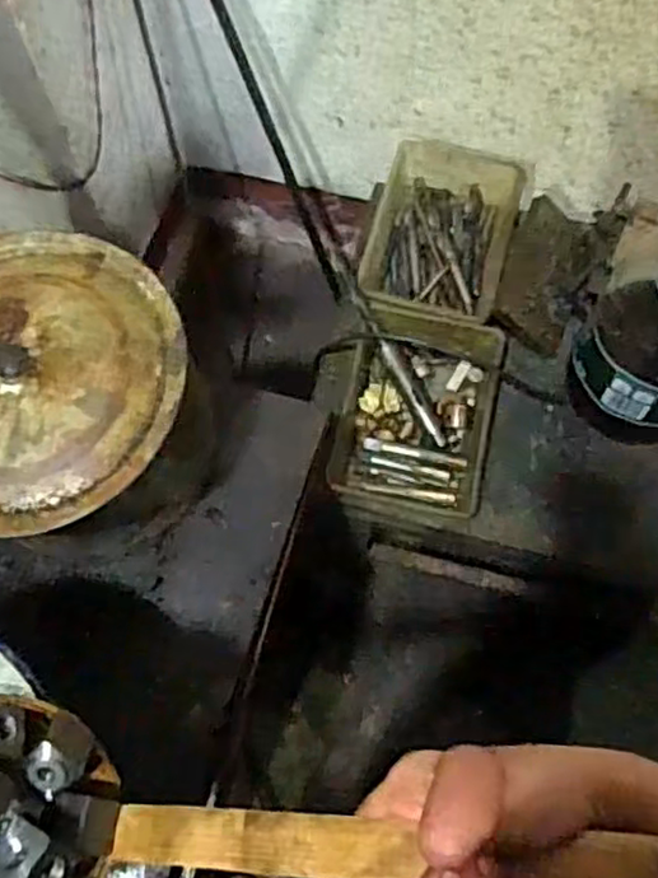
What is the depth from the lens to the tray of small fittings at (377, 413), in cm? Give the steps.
Opposite edges: (425, 314), (390, 511)
Real size across the line of sight ≈ 24.8 cm
Apparent size = √((425 − 390)² + (511 − 314)²) = 200 px
Focal length ≈ 830 px
Depth = focal length × real size / apparent size = 830 × 24.8 / 200 = 102.9 cm
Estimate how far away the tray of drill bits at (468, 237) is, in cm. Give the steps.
Opposite edges: (470, 148), (418, 311)
Real size across the line of sight ≈ 22.7 cm
Apparent size = √((470 − 418)² + (311 − 148)²) = 171 px
Depth = focal length × real size / apparent size = 830 × 22.7 / 171 = 110.2 cm
